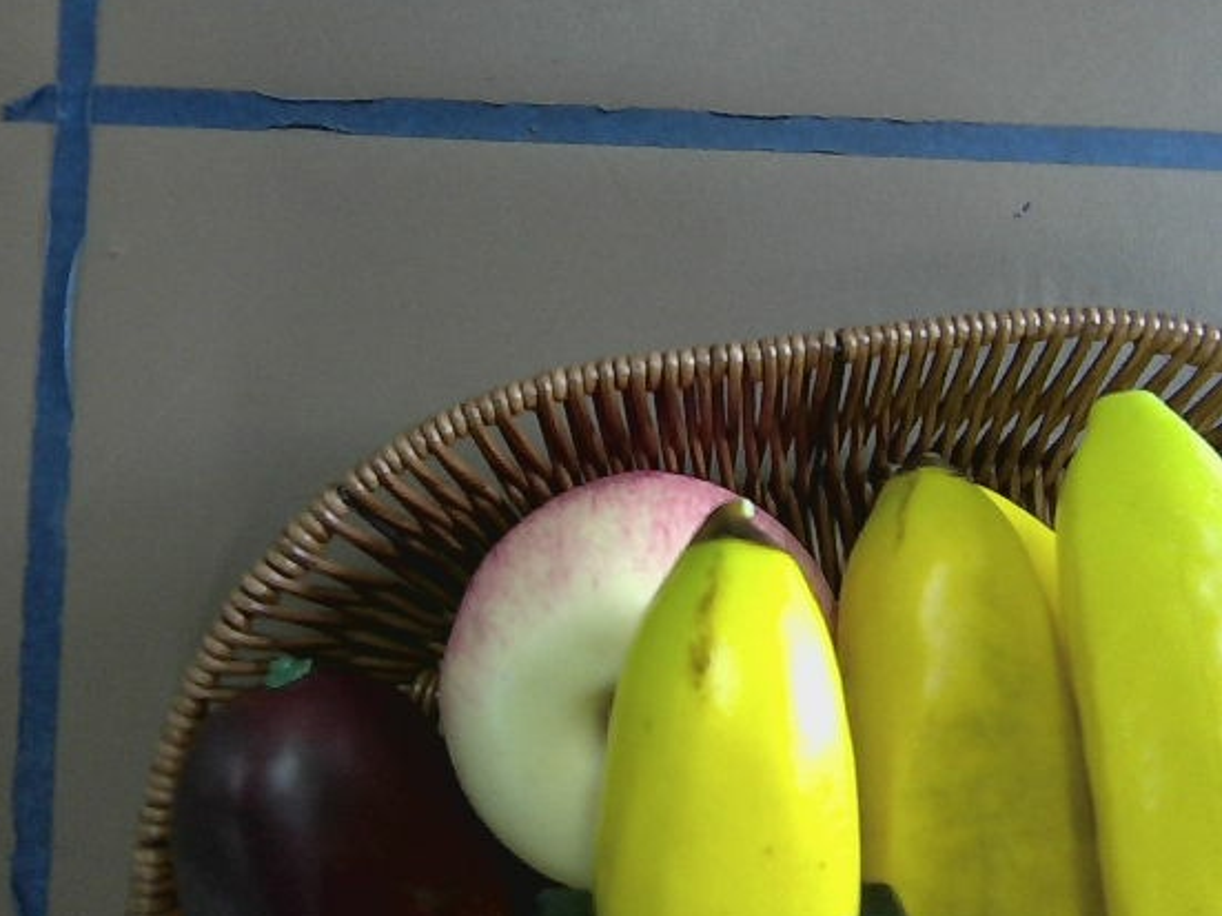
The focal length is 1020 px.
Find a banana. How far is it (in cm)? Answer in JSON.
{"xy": [732, 779], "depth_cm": 13.1}
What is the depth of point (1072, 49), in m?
0.268
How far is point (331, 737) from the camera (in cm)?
19.0
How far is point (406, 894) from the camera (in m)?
0.185
